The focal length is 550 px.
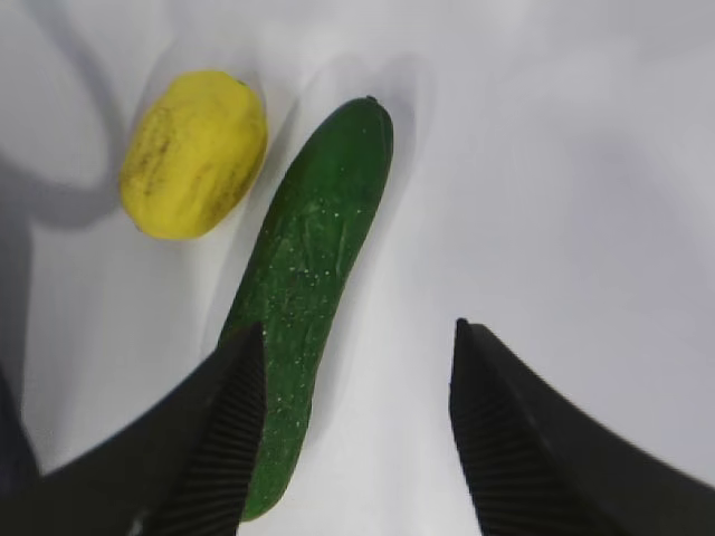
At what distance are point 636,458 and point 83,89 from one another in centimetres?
24.2

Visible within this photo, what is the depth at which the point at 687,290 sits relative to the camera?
0.247 meters

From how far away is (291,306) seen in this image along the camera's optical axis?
21.0 centimetres

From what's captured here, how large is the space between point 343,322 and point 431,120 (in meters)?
0.099

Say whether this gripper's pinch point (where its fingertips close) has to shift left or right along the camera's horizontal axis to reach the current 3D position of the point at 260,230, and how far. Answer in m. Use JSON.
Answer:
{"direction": "left", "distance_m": 0.038}

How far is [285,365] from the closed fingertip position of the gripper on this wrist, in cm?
9.6

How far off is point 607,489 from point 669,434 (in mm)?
229

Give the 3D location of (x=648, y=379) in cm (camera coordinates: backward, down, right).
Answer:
(-25.0, 6.0, 13.1)

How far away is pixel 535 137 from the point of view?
0.239m

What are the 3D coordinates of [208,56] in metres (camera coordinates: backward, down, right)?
(-0.233, -0.081, -0.064)

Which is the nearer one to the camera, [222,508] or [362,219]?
[222,508]

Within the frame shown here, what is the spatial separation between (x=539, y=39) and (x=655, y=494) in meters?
0.215

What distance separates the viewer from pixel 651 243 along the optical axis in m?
0.244

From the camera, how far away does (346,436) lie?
25.5 centimetres

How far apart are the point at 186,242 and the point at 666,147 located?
214 millimetres

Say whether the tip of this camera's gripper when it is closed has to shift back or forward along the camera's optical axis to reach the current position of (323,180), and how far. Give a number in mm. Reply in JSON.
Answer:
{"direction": "forward", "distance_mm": 87}

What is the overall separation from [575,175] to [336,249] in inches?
4.43

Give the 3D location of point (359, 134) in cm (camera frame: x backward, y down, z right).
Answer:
(-21.4, -4.4, 0.0)

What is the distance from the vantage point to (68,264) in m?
0.240

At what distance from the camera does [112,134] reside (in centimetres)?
23.5

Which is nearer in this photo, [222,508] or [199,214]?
[222,508]

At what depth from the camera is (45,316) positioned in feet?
0.796

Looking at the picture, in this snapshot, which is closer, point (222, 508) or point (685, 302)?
point (222, 508)

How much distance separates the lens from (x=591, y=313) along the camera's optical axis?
0.247 metres

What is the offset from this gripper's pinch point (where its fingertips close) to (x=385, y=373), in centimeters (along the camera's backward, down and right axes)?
(-13.0, 3.2, 1.3)
